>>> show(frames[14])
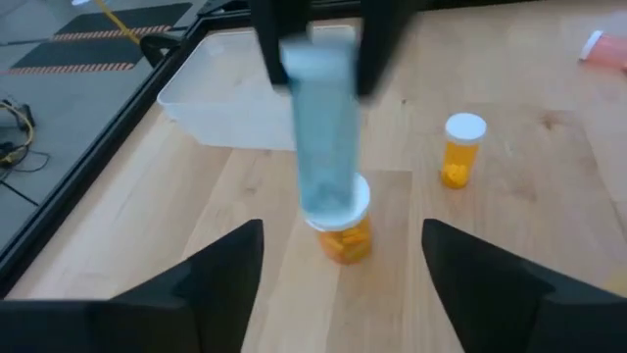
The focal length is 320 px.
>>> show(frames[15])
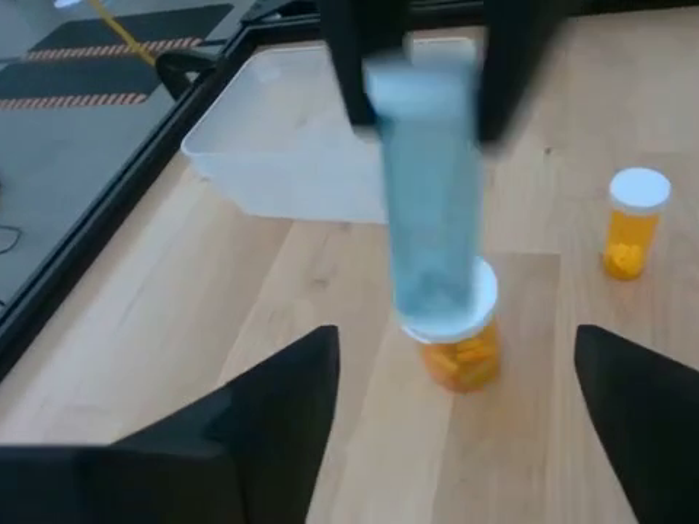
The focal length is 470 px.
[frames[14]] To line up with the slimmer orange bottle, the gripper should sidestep right.
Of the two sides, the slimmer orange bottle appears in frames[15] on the right.
